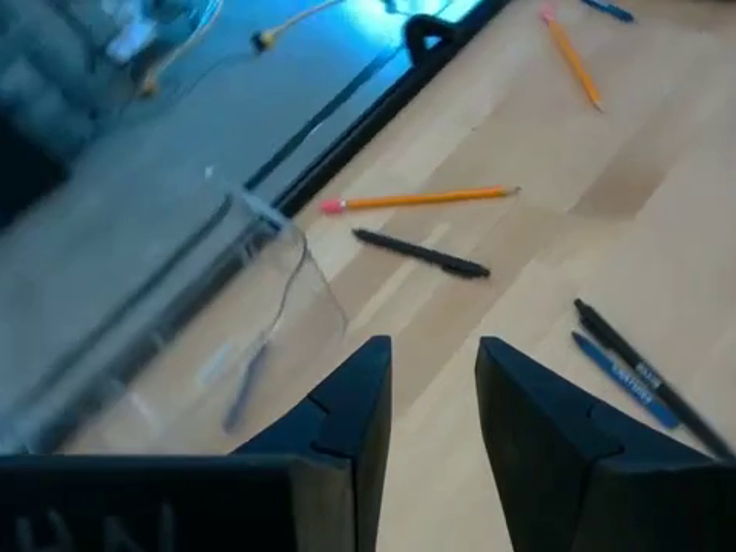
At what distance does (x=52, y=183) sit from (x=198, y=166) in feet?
3.049

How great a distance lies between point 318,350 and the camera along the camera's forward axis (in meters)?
0.424

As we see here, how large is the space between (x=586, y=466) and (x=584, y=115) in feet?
1.598

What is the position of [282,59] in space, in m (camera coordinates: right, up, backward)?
(-0.432, 1.106, -2.552)

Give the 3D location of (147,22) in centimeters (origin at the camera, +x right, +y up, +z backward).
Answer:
(-115.7, 133.5, -265.2)

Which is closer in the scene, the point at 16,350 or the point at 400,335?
the point at 400,335

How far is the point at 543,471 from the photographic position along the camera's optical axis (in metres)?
0.069

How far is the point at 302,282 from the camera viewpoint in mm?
473

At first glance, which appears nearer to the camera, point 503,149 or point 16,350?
point 503,149

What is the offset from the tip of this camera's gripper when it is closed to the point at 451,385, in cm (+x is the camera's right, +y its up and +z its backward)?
(4.8, -6.2, -25.8)

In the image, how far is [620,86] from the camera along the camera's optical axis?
1.564 feet

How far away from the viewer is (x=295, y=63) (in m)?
2.491

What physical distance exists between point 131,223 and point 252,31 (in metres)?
1.368

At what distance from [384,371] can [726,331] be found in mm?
332

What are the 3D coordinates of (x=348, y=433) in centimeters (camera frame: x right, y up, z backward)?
(-0.3, -2.1, -6.6)

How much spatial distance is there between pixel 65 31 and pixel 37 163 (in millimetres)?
655

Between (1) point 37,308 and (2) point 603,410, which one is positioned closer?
(2) point 603,410

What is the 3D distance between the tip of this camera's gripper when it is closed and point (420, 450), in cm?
26.0

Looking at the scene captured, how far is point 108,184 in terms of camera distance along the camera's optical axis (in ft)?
7.981

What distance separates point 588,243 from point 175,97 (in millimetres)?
2762

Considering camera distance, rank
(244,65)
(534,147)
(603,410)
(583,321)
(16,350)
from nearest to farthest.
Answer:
(603,410) < (583,321) < (534,147) < (16,350) < (244,65)

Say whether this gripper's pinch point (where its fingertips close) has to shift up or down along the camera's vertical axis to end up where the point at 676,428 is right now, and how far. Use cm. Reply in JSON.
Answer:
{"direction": "down", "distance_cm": 7.5}

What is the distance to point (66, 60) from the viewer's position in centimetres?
251.3

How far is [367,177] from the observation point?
0.527 metres

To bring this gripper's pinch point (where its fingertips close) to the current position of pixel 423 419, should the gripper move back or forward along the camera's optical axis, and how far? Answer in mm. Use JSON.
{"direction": "forward", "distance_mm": 250}

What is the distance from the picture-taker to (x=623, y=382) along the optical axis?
323 millimetres

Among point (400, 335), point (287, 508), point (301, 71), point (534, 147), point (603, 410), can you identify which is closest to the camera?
point (287, 508)
